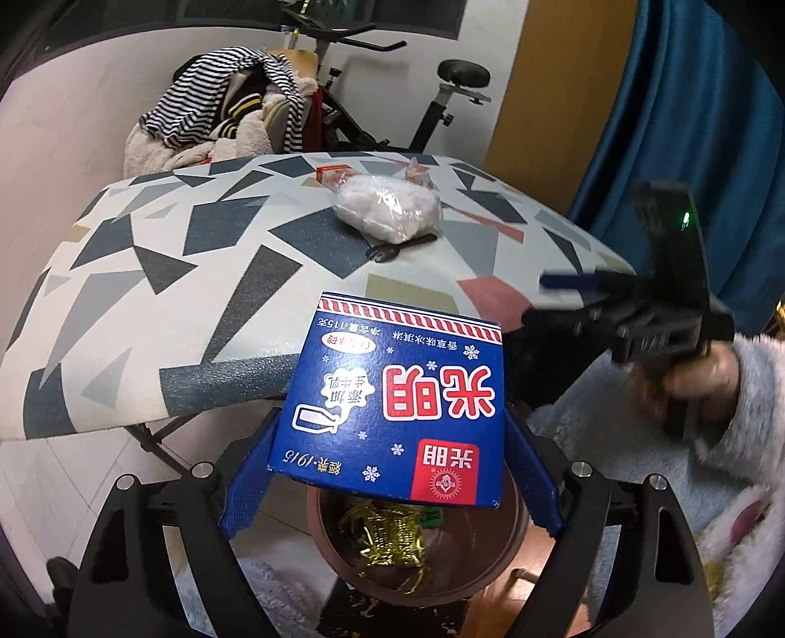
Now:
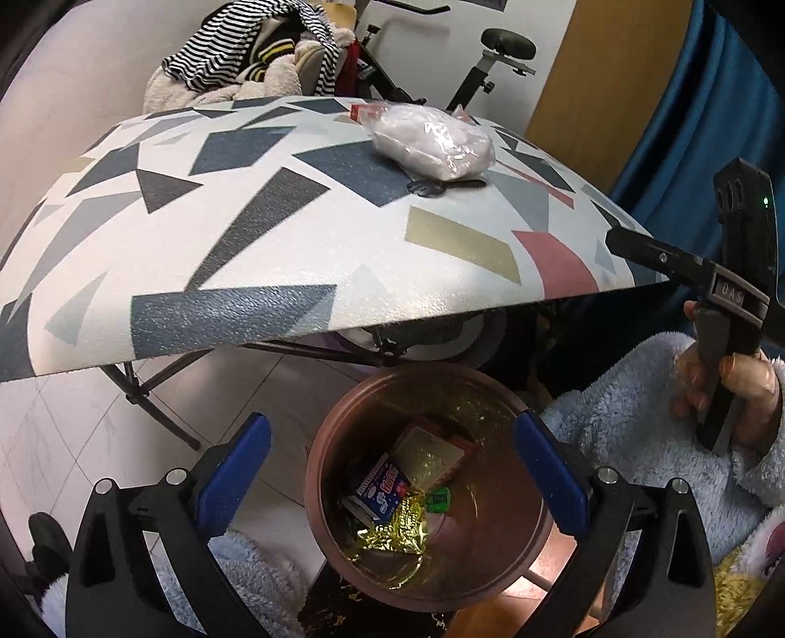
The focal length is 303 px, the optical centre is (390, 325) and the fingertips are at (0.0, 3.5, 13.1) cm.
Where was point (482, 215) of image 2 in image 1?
[431, 271]
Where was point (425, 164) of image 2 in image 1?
[379, 232]
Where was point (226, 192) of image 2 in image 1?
[218, 273]
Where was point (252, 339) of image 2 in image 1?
[256, 397]
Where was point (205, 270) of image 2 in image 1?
[214, 347]
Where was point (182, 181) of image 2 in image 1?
[179, 262]
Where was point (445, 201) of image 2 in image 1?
[398, 264]
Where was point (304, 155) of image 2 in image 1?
[278, 230]
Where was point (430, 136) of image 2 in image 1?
[381, 206]
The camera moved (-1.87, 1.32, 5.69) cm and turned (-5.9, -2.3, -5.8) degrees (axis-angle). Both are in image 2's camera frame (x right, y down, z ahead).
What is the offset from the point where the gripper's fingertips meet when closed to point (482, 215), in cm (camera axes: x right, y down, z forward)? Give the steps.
In image 1: (431, 271)
Lens distortion: too large to triangulate
Depth by eye ≈ 24.1 cm
Right of the camera ≈ 8.0 cm
Down from the camera ≈ -9.6 cm
Offset = (right, down, depth) − fingertips = (8.0, -9.6, 24.1) − (0.0, 3.5, 13.1) = (8.0, -13.1, 11.0) cm
Would closing now pinch that exact spot? no
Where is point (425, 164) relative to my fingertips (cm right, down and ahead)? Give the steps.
In image 1: (379, 232)
Lens distortion: too large to triangulate
Depth by eye ≈ 24.0 cm
Right of the camera ≈ 3.1 cm
Down from the camera ≈ -14.3 cm
Offset = (right, down, depth) − fingertips = (3.1, -14.3, 24.0) − (0.0, 3.5, 13.1) = (3.1, -17.8, 10.9) cm
Would closing now pinch that exact spot? no
